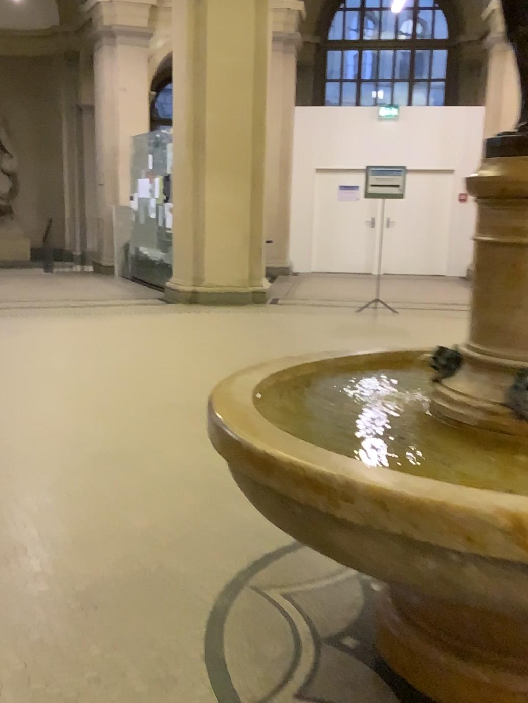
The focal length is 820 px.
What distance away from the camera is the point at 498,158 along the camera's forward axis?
2241 millimetres

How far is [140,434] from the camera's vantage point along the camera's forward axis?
183 inches

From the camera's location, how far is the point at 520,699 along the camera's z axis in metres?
2.18

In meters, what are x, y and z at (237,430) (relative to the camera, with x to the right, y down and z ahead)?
(-0.07, 0.20, 2.08)

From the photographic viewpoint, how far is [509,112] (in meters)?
2.25

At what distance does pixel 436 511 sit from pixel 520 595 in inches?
9.0

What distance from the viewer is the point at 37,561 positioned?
121 inches

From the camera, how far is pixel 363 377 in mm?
3086

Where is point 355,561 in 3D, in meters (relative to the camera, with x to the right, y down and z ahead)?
(0.21, 0.48, 1.86)

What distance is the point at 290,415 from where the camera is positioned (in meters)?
2.55

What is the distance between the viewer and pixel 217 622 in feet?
7.77

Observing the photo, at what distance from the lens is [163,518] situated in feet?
11.6

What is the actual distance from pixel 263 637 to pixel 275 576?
0.43m

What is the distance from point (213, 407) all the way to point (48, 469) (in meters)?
2.05

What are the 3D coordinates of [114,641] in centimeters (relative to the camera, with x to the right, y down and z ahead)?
(-47, 91, 254)
